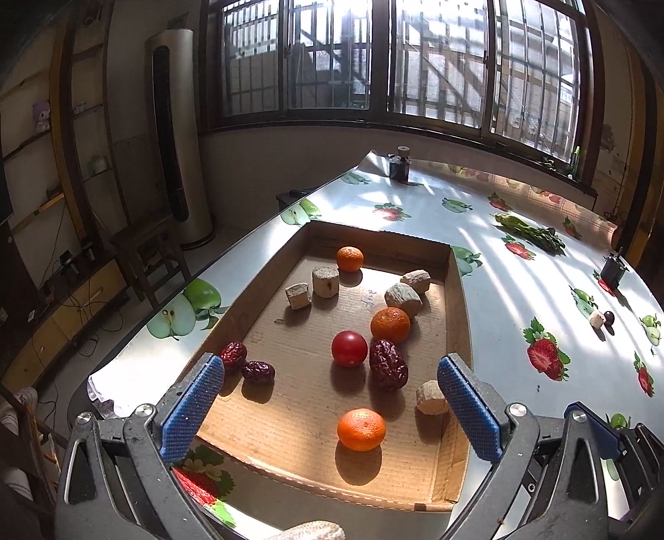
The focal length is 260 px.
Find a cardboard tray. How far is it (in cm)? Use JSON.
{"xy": [280, 430], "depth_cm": 16.6}
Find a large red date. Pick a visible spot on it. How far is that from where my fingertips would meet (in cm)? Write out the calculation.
Where the fingertips would meet: pixel (330, 346), depth ≈ 13.1 cm
Large red date: pixel (388, 366), depth ≈ 18.4 cm
Forward = object depth - fingertip depth = 18.4 - 13.1 = 5.3 cm
Right of the fingertips ≈ 4.4 cm
Down from the fingertips ≈ 3.1 cm
Distance = √(forward² + right² + down²) = √(5.3² + 4.4² + 3.1²) = 7.6 cm
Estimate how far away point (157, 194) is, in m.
1.466
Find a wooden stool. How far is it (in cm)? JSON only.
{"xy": [155, 225], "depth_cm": 118.0}
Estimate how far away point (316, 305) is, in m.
0.271
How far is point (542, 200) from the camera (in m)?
0.530
